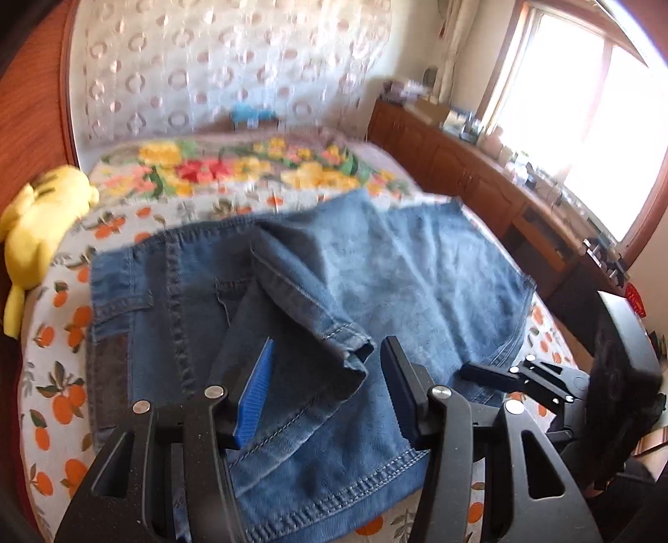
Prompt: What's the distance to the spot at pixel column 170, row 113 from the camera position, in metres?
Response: about 1.26 meters

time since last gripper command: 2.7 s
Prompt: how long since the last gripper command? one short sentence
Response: The last gripper command was 2.7 s ago.

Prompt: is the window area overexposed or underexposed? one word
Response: Overexposed

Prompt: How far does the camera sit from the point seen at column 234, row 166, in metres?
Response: about 0.86 meters

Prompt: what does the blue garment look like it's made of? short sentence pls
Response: It looks like it's made of denim.

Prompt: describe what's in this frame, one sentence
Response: Black gripper fingers are held over a blue garment lying on a patterned bed, with a yellow plush toy on the left and a bright window over a cluttered wooden surface on the right.

